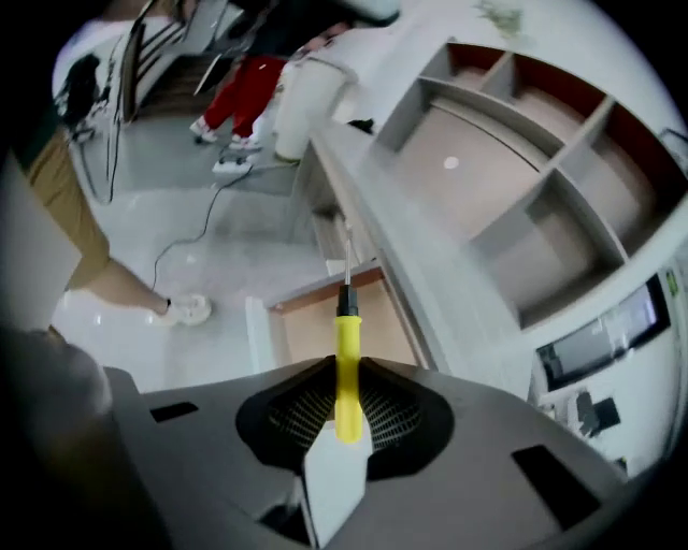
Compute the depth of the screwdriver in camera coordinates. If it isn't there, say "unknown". 106 mm
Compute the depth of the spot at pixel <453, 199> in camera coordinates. 518 mm
